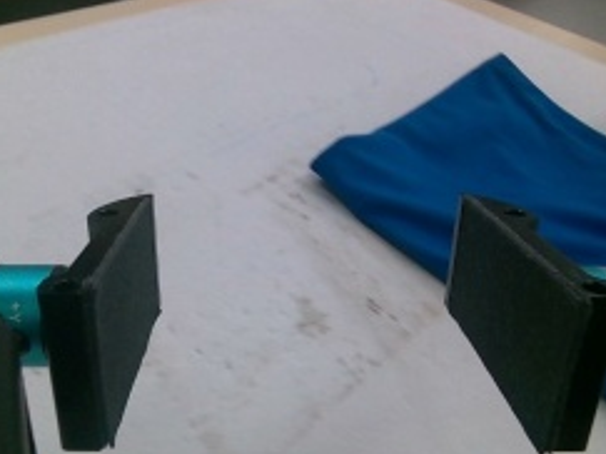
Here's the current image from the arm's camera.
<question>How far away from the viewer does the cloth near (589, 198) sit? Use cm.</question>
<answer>~33.4 centimeters</answer>
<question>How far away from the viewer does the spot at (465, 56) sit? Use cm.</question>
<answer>~47.9 centimeters</answer>
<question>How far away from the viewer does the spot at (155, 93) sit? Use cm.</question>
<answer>~36.9 centimeters</answer>
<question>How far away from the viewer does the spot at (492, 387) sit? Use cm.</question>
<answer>~23.1 centimeters</answer>
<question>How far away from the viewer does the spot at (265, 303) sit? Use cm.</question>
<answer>~24.7 centimeters</answer>
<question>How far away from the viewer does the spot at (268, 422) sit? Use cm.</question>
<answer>~20.4 centimeters</answer>
